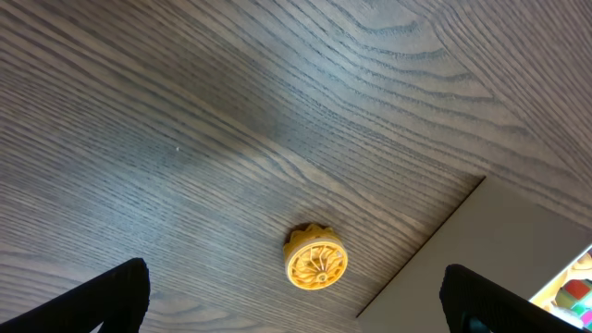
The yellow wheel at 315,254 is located 15 cm from the end effector's fingertips.
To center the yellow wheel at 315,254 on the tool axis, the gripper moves 2 cm to the right and 9 cm down.
